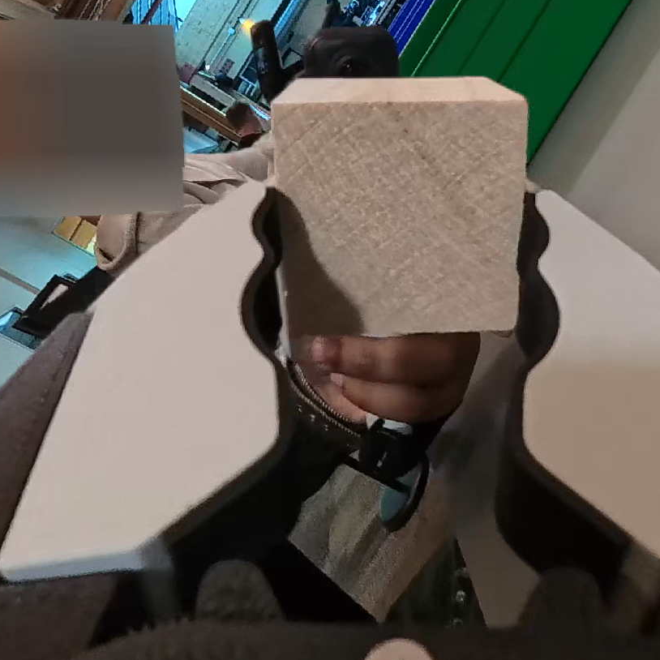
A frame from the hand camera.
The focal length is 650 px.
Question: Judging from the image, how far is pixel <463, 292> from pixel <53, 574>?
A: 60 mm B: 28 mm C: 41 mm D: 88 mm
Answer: D

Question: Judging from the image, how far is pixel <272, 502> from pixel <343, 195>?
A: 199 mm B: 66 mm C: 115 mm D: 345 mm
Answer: B

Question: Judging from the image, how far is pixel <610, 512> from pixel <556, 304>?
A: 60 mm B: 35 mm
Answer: B

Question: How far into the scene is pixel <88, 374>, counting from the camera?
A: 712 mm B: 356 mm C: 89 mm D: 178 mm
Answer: C

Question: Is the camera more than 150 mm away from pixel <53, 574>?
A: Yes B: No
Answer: B

